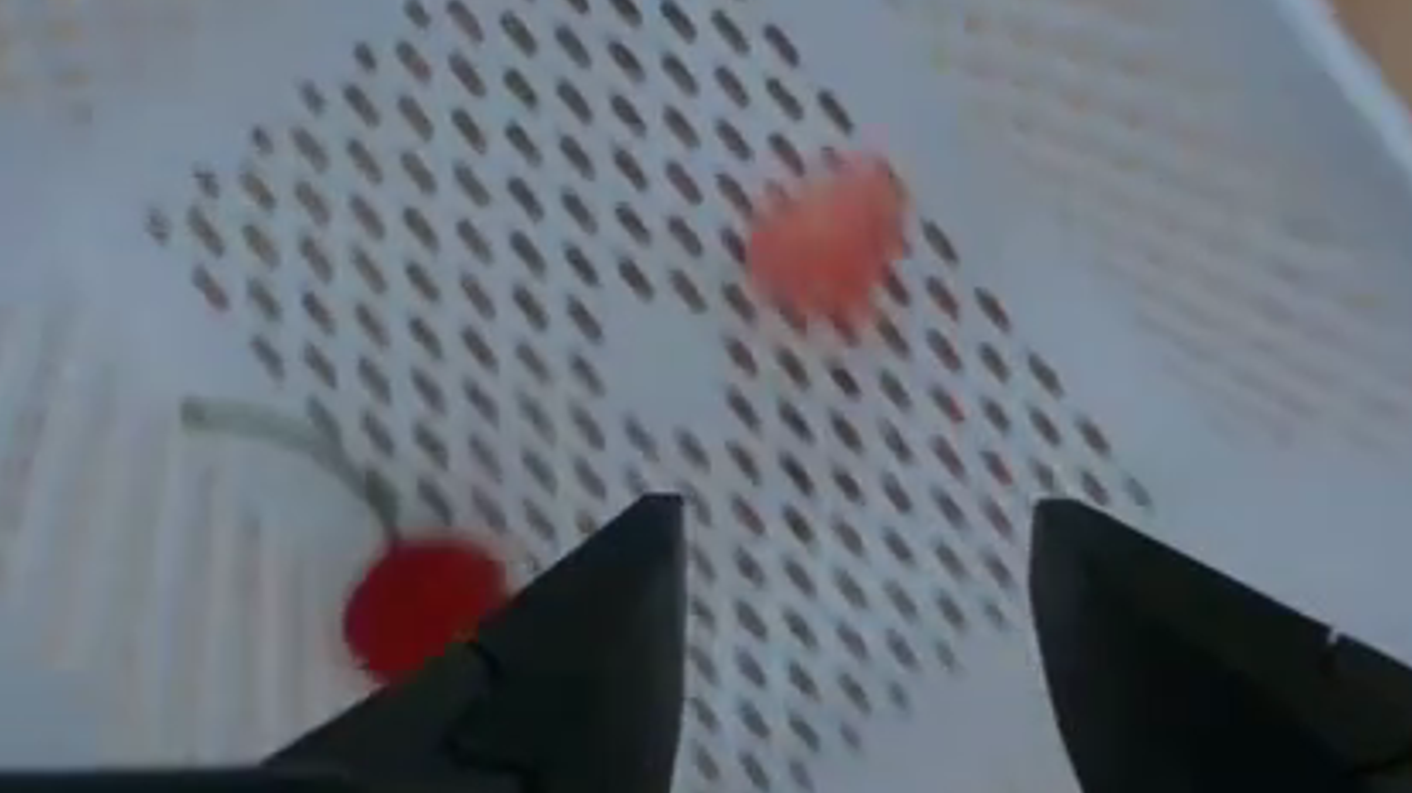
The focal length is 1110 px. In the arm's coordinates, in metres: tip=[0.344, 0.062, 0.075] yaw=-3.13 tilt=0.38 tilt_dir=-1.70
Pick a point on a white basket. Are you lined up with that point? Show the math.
White basket: pixel (268, 80)
Where the gripper would land: (797, 492)
Error right in the picture ≈ -0.084 m
Error up in the picture ≈ 0.067 m
Picture right, in the arm's axes = (cos(yaw), sin(yaw)) = (cos(-3.13), sin(-3.13)) = (-1.000, -0.012)
Picture up, in the arm's axes = (-sin(yaw), cos(yaw)) = (0.012, -1.000)
Move = error right * picture right + error up * picture up = -0.084 * (-1.000, -0.012) + 0.067 * (0.012, -1.000) = (0.085, -0.066) m
Target = tip + move = (0.344, 0.062) + (0.085, -0.066) = (0.429, -0.004) m
Distance to move = sqrt(0.085^2 + (-0.066)^2) = 0.108 m
Lined up (within 0.02 m)? 0.108 >= 0.02, so no
